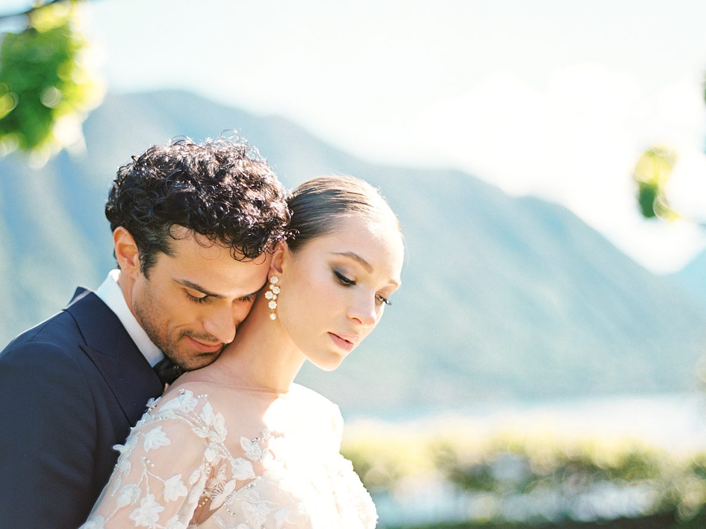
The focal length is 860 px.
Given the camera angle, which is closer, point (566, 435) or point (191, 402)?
point (191, 402)

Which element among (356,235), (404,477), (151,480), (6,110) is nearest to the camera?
(151,480)

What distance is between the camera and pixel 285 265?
2.59 metres

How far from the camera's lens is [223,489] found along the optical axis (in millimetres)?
2308

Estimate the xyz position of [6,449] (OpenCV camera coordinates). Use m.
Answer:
(-0.82, 0.44, 1.99)

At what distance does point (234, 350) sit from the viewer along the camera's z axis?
8.61 feet

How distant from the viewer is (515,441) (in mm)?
13361

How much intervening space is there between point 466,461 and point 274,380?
11.2 meters

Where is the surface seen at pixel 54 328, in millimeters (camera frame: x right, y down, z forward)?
(-804, 172, 2290)

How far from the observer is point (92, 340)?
232 centimetres

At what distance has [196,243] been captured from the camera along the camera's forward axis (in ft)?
7.66

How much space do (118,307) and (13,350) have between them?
0.40 metres

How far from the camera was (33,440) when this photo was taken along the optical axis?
2.00 m

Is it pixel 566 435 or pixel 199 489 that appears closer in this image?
pixel 199 489

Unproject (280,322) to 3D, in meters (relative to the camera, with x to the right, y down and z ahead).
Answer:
(-0.22, 0.18, 2.61)

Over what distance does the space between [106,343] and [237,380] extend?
42 centimetres

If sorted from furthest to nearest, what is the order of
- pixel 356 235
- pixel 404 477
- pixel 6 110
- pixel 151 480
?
pixel 404 477 → pixel 6 110 → pixel 356 235 → pixel 151 480

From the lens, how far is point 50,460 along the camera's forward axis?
2007 mm

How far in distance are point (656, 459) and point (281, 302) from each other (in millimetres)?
12450

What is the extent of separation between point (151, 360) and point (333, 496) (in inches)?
27.0

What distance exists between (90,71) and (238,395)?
5403 millimetres

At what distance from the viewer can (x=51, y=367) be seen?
7.01 feet
